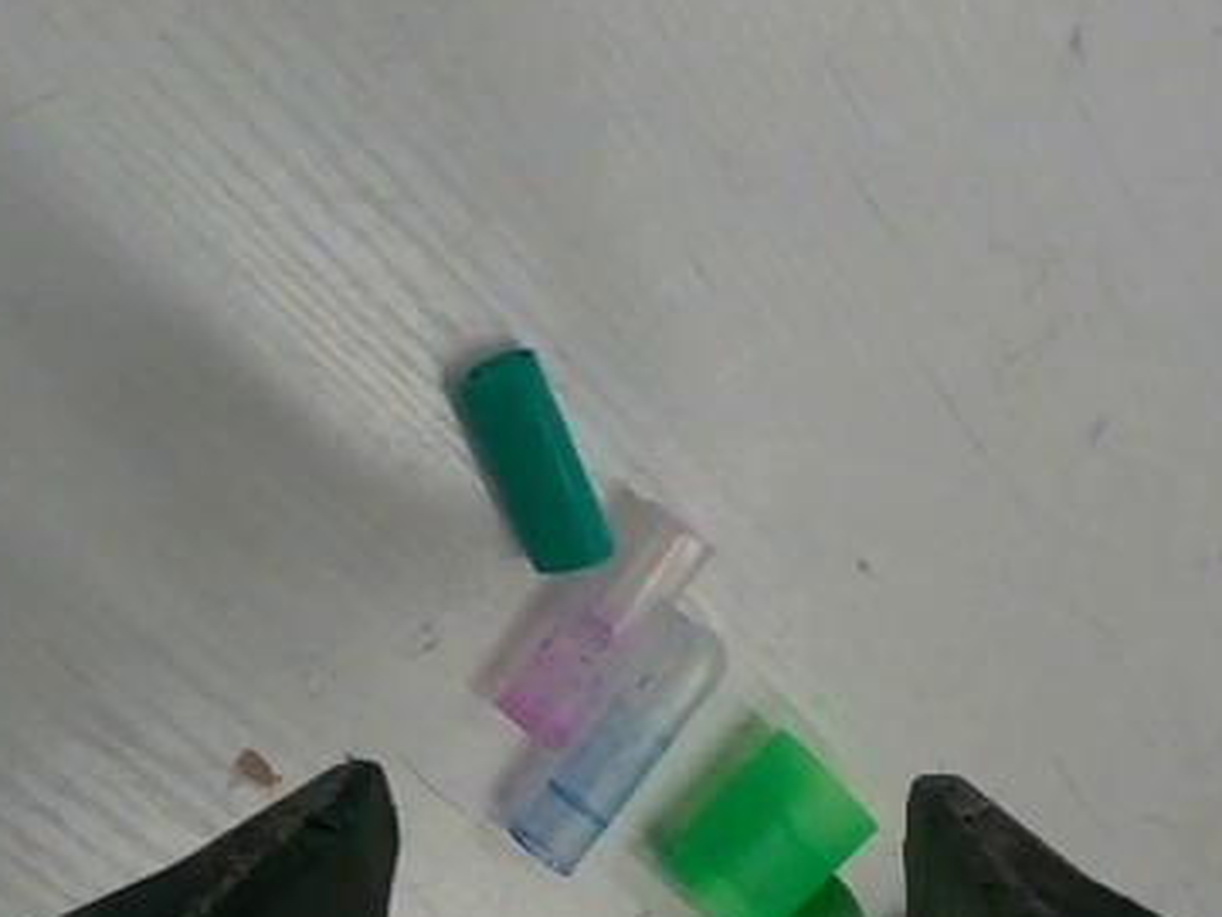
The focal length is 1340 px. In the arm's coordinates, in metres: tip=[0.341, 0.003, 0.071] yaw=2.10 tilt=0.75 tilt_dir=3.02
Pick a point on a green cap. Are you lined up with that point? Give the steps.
Green cap: pixel (772, 833)
Where the gripper would land if it went straight down: (467, 661)
Gap right in the picture ≈ 0.046 m
Gap up in the picture ≈ -0.034 m
Picture right, in the arm's axes = (cos(yaw), sin(yaw)) = (cos(2.10), sin(2.10)) = (-0.505, 0.863)
Picture up, in the arm's axes = (-sin(yaw), cos(yaw)) = (-0.863, -0.505)
Move = gap right × picture right + gap up × picture up = 0.046 × (-0.505, 0.863) + (-0.034) × (-0.863, -0.505) = (0.006, 0.057) m
New position = tip + move = (0.341, 0.003) + (0.006, 0.057) = (0.347, 0.060) m
Length of the move = √(0.006² + 0.057²) = 0.057 m
Lined up (within 0.02 m)? 0.057 ≥ 0.02, so no
